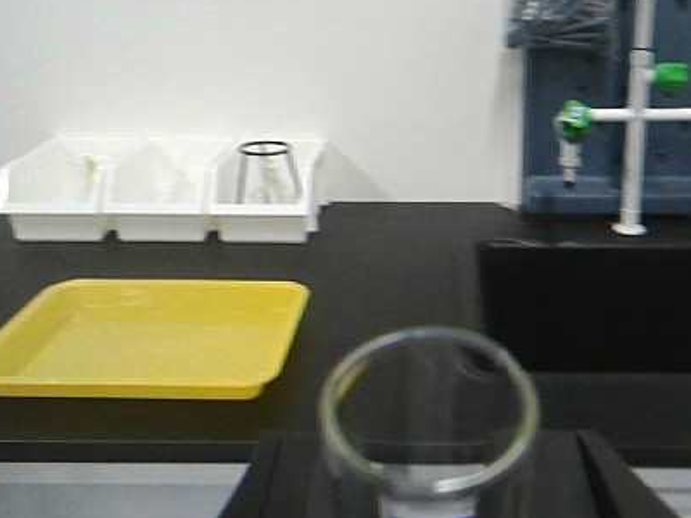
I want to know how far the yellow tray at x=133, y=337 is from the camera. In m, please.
Approx. 1.05 meters
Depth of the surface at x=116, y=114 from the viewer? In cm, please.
Approx. 151 centimeters
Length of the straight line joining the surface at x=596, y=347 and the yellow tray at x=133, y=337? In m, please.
Approx. 0.71 meters
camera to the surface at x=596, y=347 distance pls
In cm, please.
Approx. 133 centimeters
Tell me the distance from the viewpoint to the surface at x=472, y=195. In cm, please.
Approx. 150 centimeters
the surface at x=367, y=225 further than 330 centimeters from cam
Nope
